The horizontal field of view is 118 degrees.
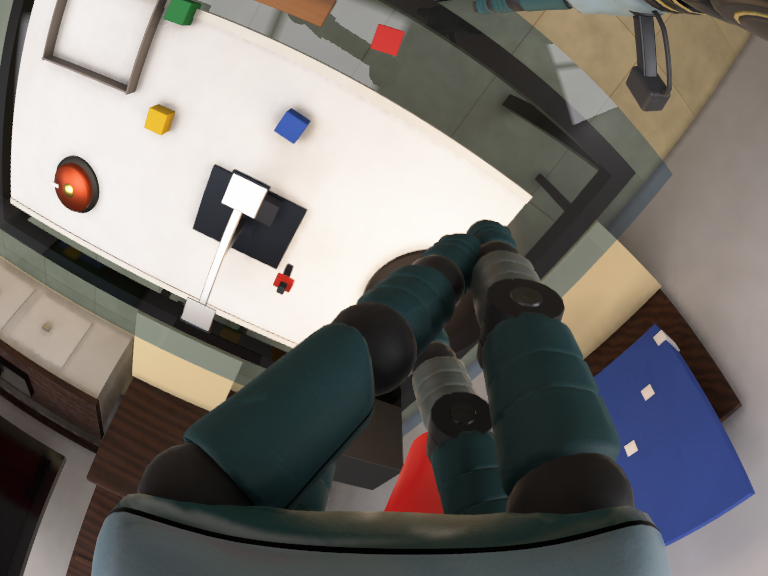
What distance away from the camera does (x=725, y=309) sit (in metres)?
0.799

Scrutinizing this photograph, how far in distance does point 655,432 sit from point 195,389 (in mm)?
1544

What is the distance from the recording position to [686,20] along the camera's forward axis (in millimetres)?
839

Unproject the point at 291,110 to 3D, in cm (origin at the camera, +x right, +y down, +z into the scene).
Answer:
(-13.0, -25.0, 47.6)

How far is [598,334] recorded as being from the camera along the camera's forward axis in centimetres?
115.2

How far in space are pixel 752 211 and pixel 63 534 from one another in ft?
11.502

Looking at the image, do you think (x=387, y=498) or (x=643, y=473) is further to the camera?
(x=387, y=498)

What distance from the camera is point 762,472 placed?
50.4 centimetres

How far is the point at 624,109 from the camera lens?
1107 millimetres

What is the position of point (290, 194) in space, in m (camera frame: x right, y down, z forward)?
(-0.148, -0.148, 0.568)

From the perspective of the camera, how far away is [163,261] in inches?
25.20

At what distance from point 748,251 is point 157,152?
5.030 ft

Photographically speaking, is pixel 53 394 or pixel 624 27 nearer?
pixel 624 27

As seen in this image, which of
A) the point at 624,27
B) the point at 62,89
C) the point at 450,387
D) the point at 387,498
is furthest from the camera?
the point at 387,498

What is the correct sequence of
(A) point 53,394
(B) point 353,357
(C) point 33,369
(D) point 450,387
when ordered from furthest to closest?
(A) point 53,394 → (C) point 33,369 → (D) point 450,387 → (B) point 353,357

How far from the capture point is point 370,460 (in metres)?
0.748

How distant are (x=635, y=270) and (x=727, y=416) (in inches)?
21.08

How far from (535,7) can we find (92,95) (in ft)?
2.157

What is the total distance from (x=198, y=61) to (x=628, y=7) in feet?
1.751

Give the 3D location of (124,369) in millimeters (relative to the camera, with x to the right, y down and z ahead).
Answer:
(-1577, 495, 1859)

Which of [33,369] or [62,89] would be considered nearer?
[62,89]

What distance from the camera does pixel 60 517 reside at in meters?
1.302

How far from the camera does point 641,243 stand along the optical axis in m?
1.210
